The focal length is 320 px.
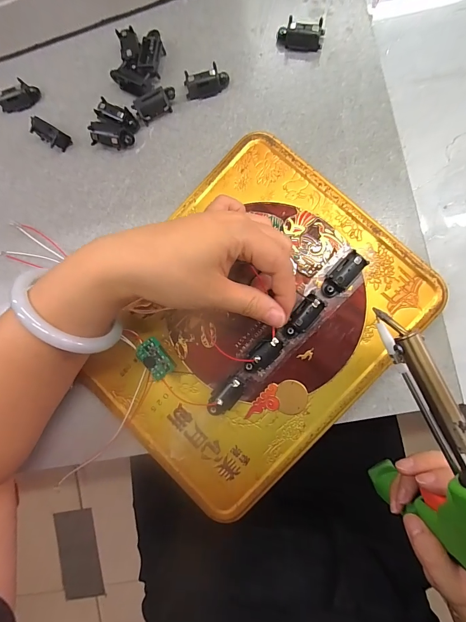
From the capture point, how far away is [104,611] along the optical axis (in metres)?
1.024

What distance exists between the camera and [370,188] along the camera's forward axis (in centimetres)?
24.8

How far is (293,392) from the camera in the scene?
23.3cm

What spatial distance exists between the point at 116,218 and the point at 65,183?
0.184 ft

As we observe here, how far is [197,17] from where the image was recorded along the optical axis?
0.272 m

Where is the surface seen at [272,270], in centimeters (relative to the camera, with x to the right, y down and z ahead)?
(2.3, -2.4, 19.0)

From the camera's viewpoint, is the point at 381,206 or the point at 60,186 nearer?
the point at 381,206

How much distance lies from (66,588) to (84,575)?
7.9 centimetres

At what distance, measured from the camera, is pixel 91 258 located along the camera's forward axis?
17.6cm

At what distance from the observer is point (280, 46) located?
0.855 ft

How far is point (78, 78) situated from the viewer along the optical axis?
0.912ft

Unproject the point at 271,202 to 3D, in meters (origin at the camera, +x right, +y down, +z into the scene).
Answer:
(0.029, -0.081, 0.243)

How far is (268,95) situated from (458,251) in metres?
0.191

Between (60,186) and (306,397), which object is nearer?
(306,397)

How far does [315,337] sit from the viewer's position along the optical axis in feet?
0.765

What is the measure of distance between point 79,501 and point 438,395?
124.7 centimetres

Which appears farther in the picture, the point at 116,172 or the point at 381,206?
the point at 116,172

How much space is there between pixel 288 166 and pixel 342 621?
1.162 feet

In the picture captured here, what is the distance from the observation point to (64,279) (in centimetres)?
17.7

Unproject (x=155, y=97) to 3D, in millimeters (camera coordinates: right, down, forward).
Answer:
(-61, -168, 256)

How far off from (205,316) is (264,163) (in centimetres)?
12.4
